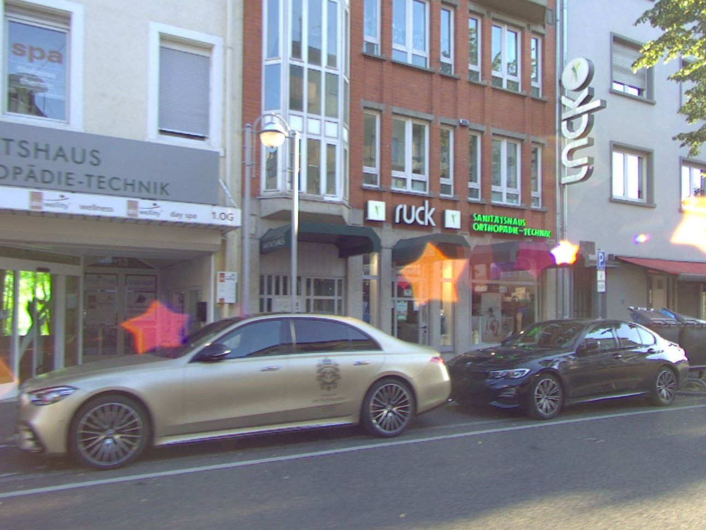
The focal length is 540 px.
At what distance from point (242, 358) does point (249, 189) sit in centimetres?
535

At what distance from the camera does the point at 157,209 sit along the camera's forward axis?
8.50 meters

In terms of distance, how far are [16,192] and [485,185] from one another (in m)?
10.3

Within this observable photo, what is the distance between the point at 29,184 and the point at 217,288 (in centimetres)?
351

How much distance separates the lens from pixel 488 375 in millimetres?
8138

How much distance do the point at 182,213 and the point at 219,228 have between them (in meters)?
1.40

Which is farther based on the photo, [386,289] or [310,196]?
[386,289]

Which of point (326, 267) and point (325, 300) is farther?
point (325, 300)

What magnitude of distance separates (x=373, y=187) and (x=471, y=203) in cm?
288

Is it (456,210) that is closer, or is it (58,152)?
(58,152)

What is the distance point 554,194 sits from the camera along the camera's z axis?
14841 mm

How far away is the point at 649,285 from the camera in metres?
17.3

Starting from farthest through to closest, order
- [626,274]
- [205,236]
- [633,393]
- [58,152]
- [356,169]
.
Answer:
[626,274] > [356,169] > [633,393] > [205,236] > [58,152]

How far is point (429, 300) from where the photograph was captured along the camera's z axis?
41.6ft

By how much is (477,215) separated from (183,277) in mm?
7131

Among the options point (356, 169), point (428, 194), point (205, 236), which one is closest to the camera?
point (205, 236)

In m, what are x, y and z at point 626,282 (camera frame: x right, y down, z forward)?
(8.10, 0.51, 16.46)

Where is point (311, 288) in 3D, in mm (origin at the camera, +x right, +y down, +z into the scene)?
(-1014, 541, 13078)

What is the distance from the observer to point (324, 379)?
20.3 feet

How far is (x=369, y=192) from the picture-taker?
12.0m

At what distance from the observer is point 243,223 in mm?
8581

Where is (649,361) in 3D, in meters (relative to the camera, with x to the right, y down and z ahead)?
(4.99, 1.57, 9.33)

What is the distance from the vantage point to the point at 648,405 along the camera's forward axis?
8.71 metres
